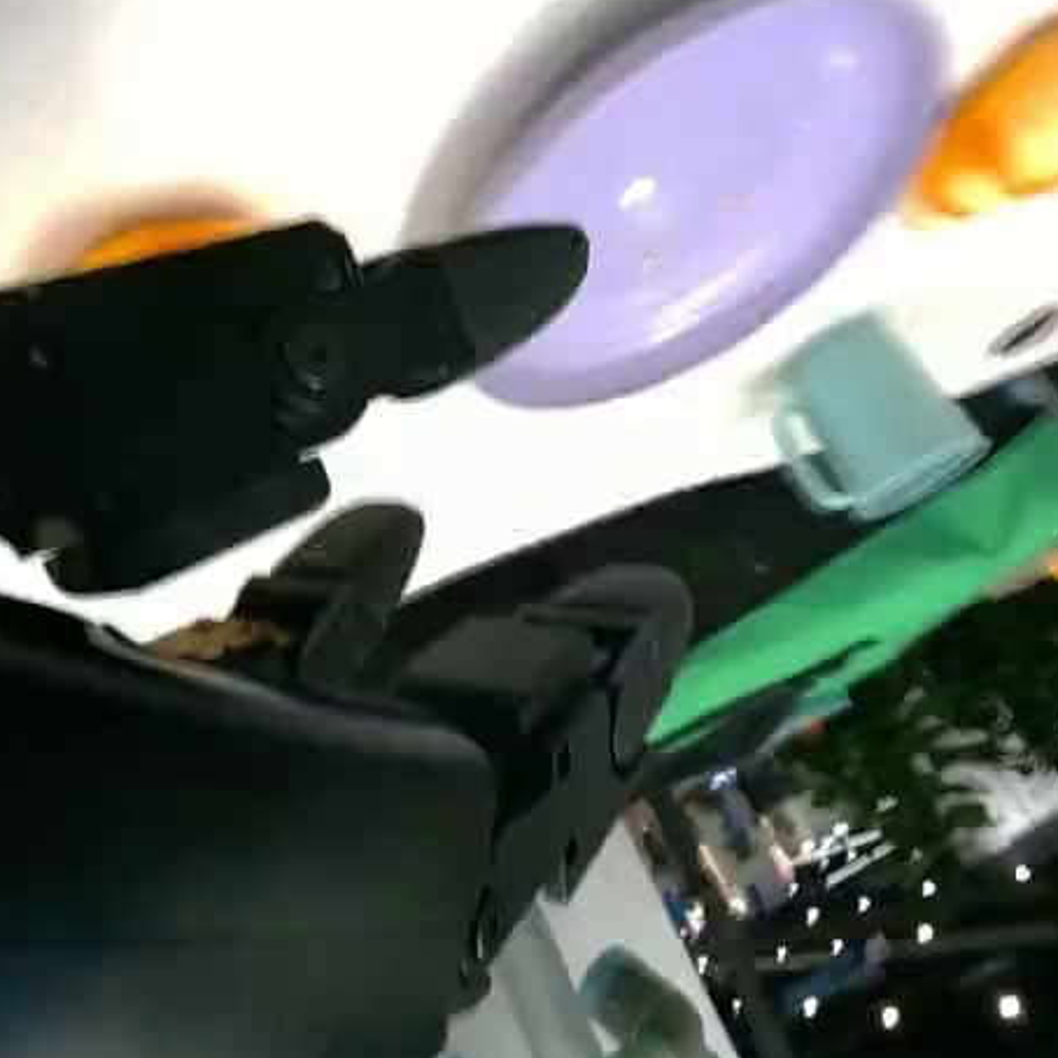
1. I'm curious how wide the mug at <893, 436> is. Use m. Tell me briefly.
A gripper closing on the mug at <893, 436> needs an opening of about 0.094 metres.
